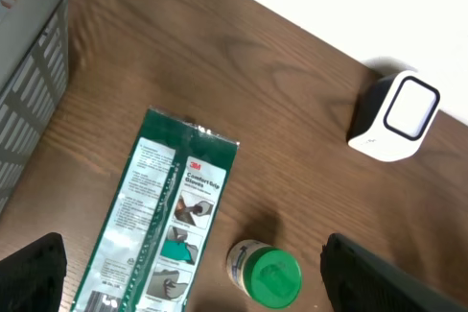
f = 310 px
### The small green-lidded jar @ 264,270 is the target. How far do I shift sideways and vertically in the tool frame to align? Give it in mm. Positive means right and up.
[+83, -220]

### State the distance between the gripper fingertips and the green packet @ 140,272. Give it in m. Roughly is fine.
0.33

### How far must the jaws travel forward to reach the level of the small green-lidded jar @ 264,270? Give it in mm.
185

